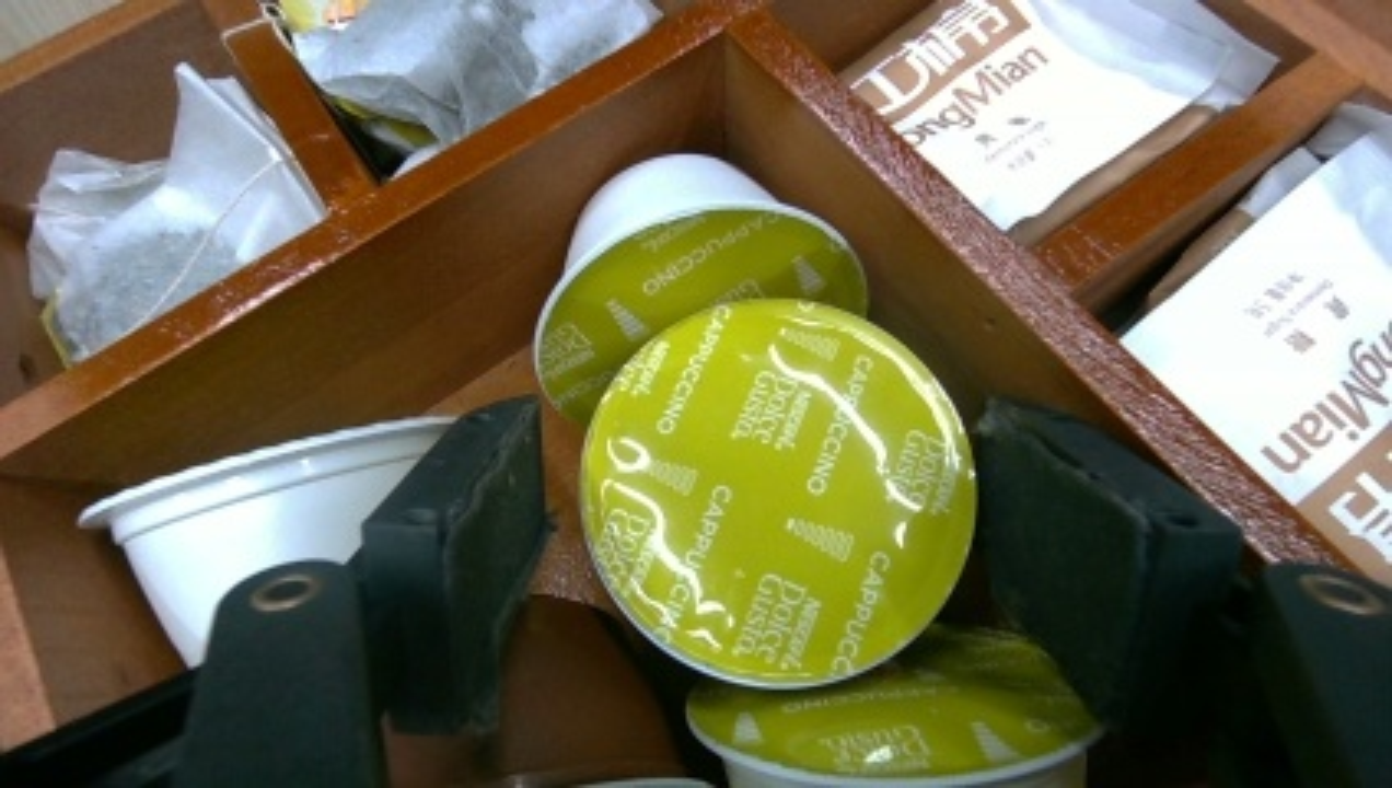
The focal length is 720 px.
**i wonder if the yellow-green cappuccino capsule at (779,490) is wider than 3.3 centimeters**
yes

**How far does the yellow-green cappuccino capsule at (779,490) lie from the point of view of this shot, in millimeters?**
93 millimeters

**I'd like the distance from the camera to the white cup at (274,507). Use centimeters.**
8.9 centimeters

